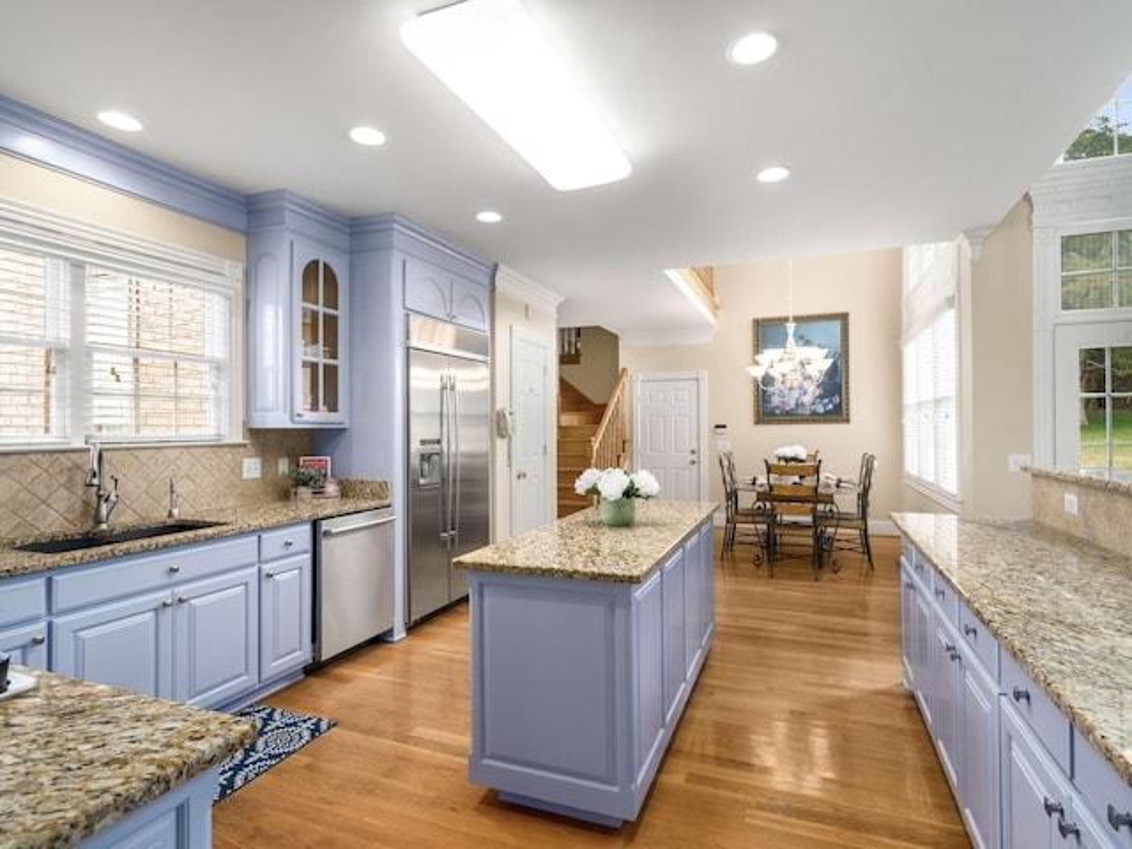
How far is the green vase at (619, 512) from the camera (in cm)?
289.5
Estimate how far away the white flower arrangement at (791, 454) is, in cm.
635.2
